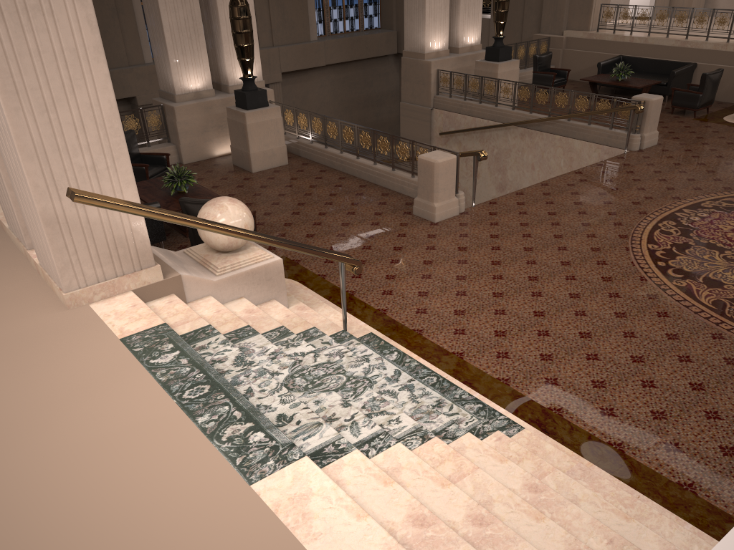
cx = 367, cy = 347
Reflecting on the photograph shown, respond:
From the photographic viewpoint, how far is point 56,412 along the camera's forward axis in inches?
142

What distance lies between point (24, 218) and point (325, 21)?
17780 millimetres

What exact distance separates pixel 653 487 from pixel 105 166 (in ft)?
14.4

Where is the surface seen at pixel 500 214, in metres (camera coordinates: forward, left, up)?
(8.56, -1.81, 1.80)

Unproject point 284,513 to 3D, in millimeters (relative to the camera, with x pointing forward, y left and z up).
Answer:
(2918, 383, -766)

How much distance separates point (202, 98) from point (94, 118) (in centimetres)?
749

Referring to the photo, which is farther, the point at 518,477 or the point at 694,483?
the point at 694,483

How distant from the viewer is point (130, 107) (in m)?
17.1

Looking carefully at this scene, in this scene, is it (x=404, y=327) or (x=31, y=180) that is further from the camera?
(x=404, y=327)

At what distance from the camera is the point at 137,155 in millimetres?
9933

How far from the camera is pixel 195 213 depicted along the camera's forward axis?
7.03 metres

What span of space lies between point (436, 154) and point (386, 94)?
50.1ft

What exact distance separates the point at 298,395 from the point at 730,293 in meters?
4.88

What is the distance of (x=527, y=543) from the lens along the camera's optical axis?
10.0 ft

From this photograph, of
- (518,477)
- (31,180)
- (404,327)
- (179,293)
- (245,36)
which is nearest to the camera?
(518,477)

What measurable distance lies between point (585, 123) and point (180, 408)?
1032cm

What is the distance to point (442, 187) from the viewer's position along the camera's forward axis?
823 centimetres

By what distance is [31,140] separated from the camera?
161 inches

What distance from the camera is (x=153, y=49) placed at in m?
10.9

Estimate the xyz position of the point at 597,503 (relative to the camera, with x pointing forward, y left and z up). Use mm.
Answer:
(3775, -1378, -931)

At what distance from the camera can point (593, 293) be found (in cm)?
659

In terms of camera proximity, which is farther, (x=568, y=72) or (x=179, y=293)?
(x=568, y=72)

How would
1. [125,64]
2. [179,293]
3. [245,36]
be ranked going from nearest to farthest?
[179,293] → [245,36] → [125,64]
